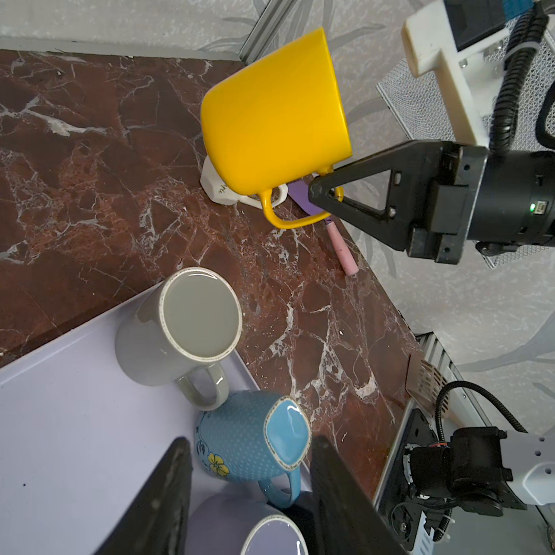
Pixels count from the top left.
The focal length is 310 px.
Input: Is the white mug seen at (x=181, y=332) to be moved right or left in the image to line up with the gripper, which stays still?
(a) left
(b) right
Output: (b)
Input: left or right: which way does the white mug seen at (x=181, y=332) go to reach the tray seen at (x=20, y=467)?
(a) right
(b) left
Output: (b)
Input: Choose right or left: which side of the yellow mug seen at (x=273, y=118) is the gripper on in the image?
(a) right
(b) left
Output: (b)
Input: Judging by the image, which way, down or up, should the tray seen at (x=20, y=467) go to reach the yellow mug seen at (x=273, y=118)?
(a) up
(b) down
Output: (a)
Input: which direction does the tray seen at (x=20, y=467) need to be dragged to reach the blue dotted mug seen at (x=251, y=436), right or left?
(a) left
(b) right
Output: (b)
